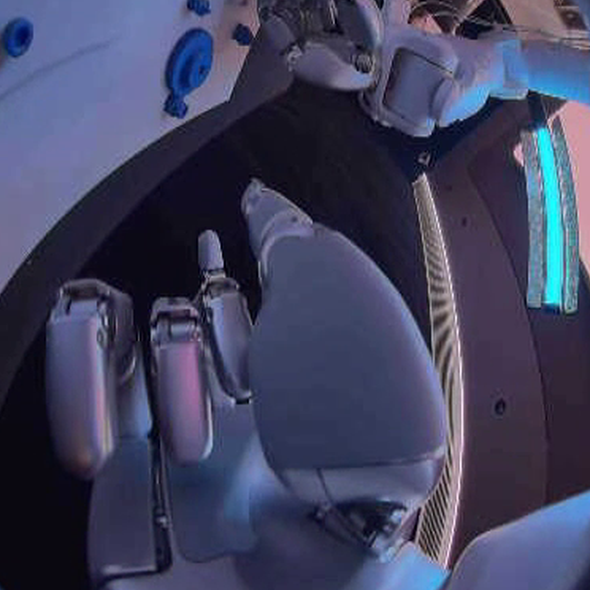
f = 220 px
Query: Could you estimate how far the spot at column 175, row 146 is from the camera in cm? Roughly is fine. Number only.
Result: 27
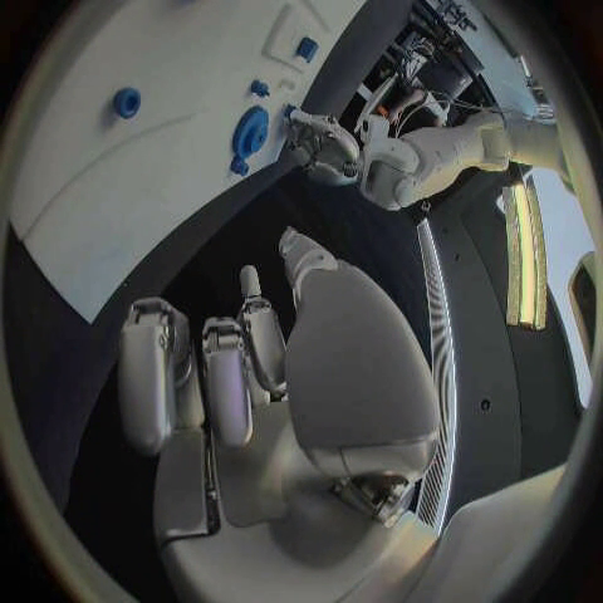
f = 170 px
Query: Could you estimate how far the spot at column 146, row 283 is from the camera in cm? Roughly is fine. Number only.
Result: 18
